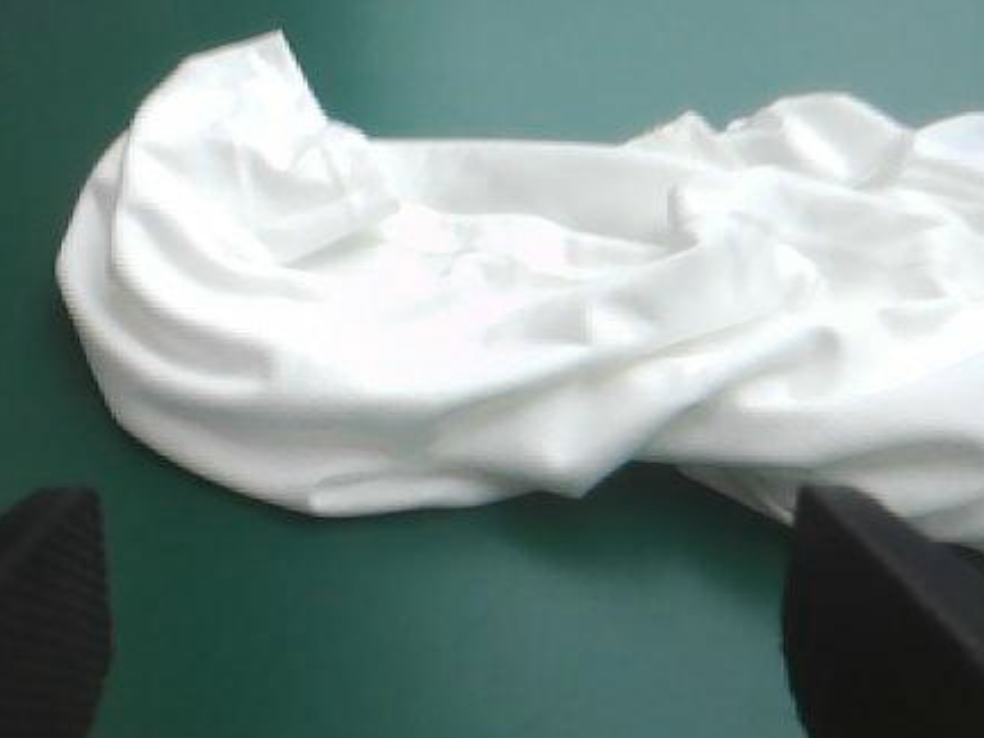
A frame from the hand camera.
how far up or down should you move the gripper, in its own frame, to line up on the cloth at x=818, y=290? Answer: 2 inches down.
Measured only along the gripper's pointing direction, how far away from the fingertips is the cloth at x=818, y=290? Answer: 8 inches.
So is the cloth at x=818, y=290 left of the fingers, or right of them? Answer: Right.
